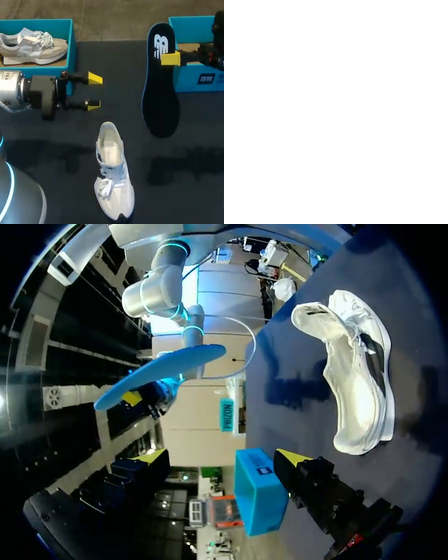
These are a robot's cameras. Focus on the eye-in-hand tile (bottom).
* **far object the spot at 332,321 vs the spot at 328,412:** spot at 328,412
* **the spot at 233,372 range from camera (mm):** 2220
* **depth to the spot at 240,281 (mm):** 2027
